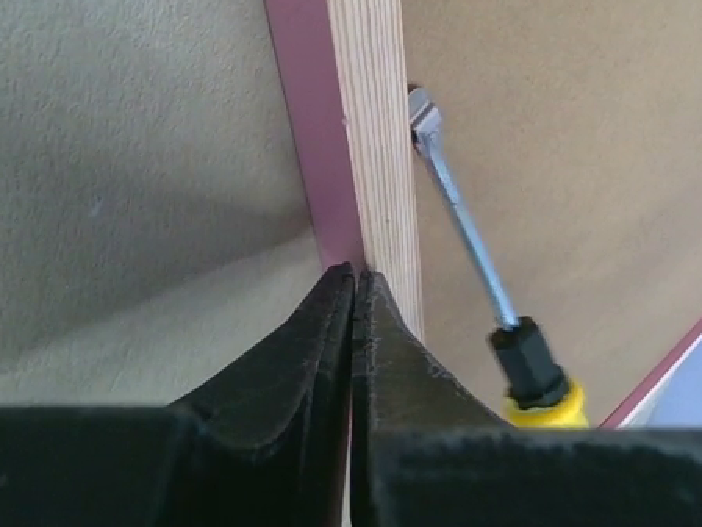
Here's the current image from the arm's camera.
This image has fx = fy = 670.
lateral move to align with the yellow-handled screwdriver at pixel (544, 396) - right 4.2 centimetres
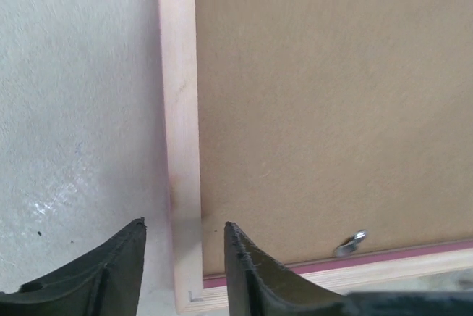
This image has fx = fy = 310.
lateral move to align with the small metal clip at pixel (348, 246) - right 10.2 centimetres
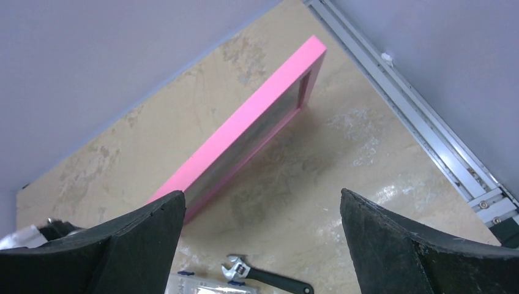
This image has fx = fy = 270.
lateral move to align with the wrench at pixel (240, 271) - left 4.5 centimetres
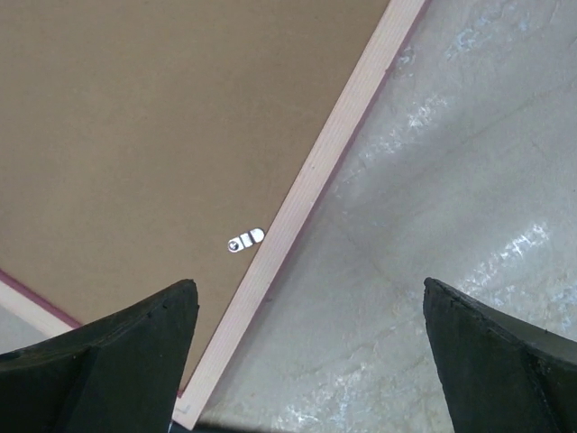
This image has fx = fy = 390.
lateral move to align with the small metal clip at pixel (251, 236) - left 3.4 centimetres
